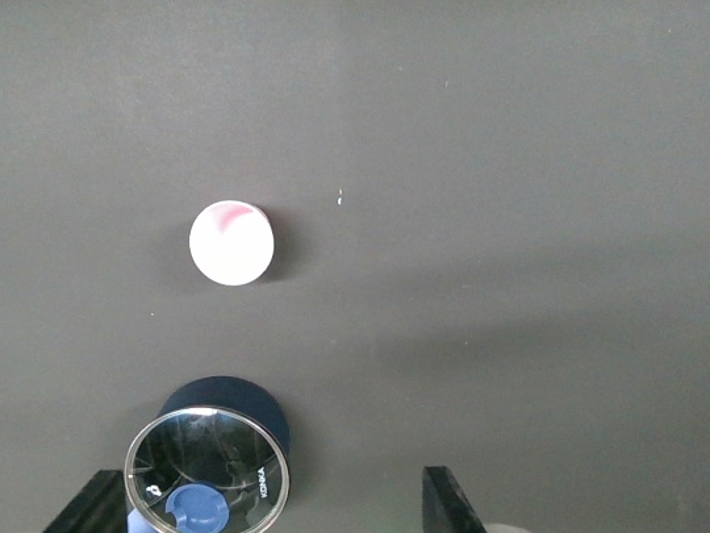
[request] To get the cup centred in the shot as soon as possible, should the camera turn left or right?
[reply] left
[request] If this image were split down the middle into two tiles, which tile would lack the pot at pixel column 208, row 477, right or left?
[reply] right
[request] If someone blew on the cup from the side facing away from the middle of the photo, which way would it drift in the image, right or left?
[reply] right
